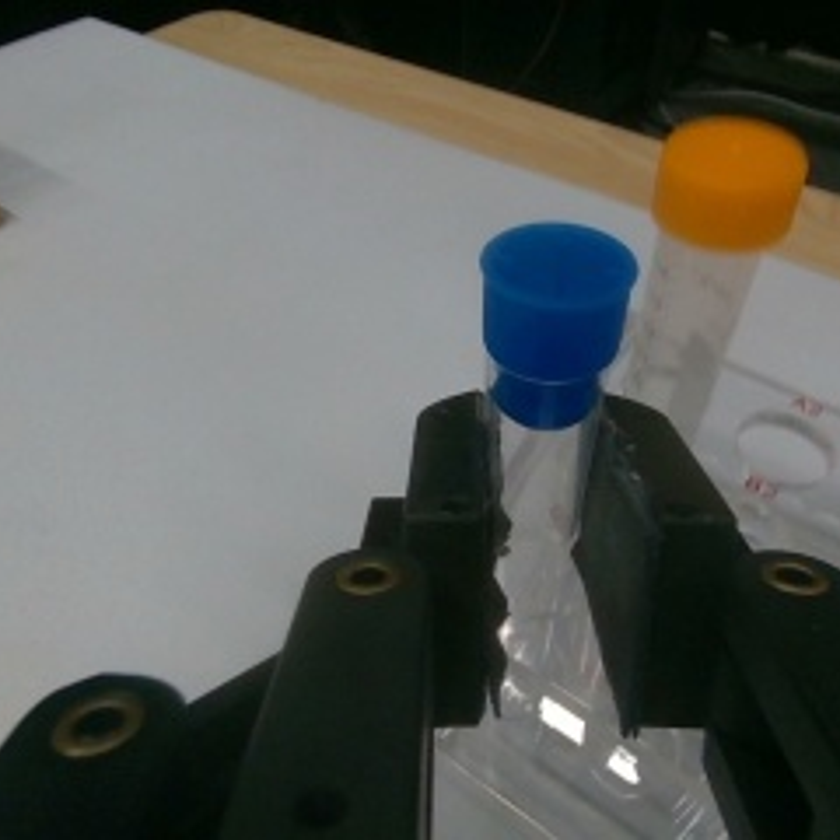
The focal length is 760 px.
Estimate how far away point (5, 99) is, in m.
0.397
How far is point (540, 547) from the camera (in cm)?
8.8
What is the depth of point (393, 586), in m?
0.070
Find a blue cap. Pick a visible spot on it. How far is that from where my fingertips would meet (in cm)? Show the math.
Where the fingertips would meet: at (520, 463), depth: about 11.2 cm
Blue cap: at (558, 267), depth: about 6.5 cm
Ahead = object depth - fingertip depth = 6.5 - 11.2 = -4.7 cm
Right of the fingertips: about 0.0 cm
Down from the fingertips: about -2.0 cm
Straight-line distance = sqrt(ahead^2 + right^2 + down^2) = sqrt((-4.7)^2 + 0.0^2 + (-2.0)^2) = 5.1 cm
